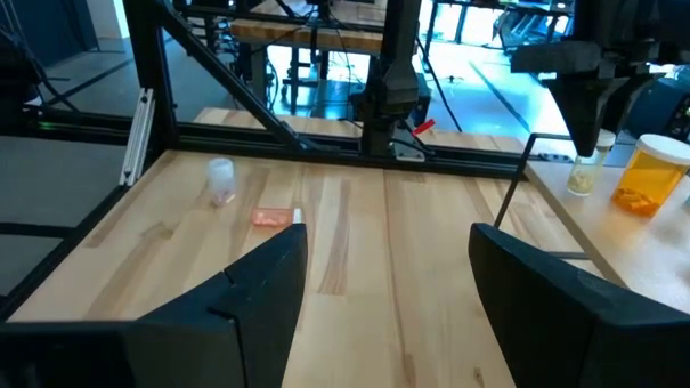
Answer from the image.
Question: Would a gripper entering from the left border of the photo reach the bottle at (589, 164) sooner than one entering from the right border?
Answer: no

Question: Suppose the bottle at (589, 164) gets flicked horizontally so it leaves the picture as soon as possible. Does it go right or left?
Answer: right

Question: Suppose a robot must pull the white cap at (663, 147), not push it, so it lines up with the image centre. Which side of the white cap at (663, 147) should the gripper hold, left or right?
Answer: left

